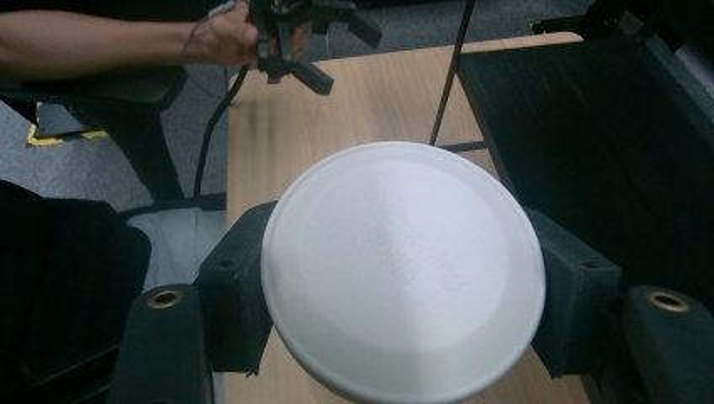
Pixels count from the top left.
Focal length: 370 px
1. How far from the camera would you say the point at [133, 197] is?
Around 1.225 meters.
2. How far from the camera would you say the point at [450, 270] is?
Around 0.084 meters.
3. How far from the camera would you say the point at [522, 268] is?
Around 0.083 meters.
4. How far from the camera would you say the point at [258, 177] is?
Around 0.623 meters.
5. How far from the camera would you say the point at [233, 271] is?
Around 0.073 meters.
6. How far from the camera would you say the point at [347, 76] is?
Around 0.749 meters.
